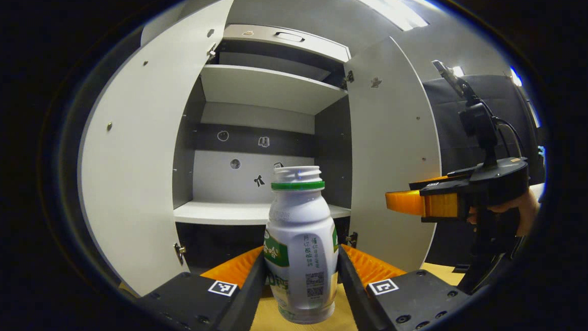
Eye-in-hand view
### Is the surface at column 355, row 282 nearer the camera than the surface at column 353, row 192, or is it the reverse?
The surface at column 355, row 282.

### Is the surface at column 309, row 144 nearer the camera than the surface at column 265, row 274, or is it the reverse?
The surface at column 265, row 274.

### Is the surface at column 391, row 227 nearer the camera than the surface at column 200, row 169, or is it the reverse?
The surface at column 391, row 227.

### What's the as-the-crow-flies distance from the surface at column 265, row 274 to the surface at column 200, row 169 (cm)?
54.8cm.

